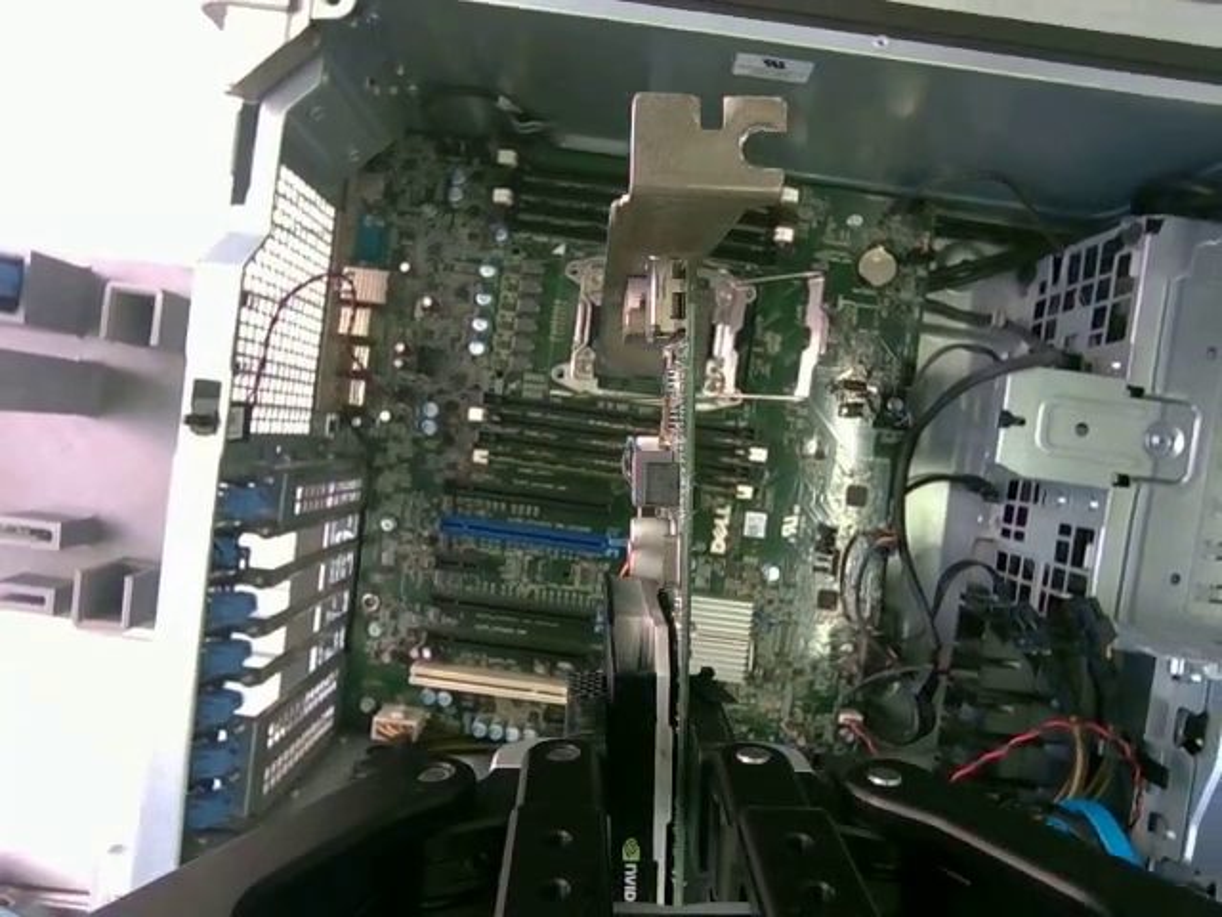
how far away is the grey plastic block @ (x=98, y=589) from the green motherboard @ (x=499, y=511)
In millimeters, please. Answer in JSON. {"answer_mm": 217}
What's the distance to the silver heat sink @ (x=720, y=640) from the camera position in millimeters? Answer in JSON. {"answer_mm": 405}
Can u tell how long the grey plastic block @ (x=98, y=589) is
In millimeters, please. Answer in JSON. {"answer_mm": 31}
